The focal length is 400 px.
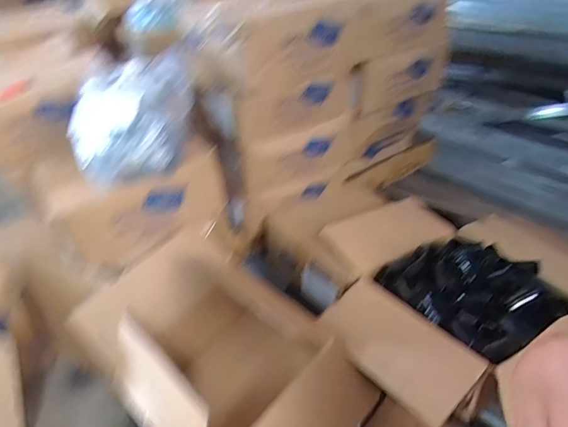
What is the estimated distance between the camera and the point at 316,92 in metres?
0.882

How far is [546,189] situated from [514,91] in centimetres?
86.5

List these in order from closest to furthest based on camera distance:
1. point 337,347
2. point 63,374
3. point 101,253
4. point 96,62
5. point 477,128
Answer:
point 337,347 < point 101,253 < point 63,374 < point 96,62 < point 477,128

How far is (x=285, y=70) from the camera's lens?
836mm

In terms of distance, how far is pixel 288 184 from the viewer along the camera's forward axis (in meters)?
0.999

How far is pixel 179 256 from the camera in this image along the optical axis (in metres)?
0.833

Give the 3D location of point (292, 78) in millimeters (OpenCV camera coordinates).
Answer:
(19, -291, 861)

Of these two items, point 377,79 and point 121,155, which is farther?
point 377,79

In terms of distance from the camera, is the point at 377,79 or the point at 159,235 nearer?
the point at 159,235

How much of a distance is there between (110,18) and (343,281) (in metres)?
1.228

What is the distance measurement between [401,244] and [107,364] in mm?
668

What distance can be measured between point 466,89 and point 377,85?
126.9 centimetres

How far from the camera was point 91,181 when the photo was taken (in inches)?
28.49

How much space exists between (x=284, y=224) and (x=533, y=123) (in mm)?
1299

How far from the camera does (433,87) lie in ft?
3.800

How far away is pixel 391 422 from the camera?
76.2 cm

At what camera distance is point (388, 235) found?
3.107 ft

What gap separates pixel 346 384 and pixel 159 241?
46.0 cm

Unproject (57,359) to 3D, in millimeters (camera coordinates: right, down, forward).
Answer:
(-520, 335, 916)

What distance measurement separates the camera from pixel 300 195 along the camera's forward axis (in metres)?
1.021

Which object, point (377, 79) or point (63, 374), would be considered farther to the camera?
point (377, 79)

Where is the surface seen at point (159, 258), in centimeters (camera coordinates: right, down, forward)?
(-26.0, 9.3, 83.1)

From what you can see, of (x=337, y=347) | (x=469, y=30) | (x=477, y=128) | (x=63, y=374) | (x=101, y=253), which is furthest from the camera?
(x=469, y=30)
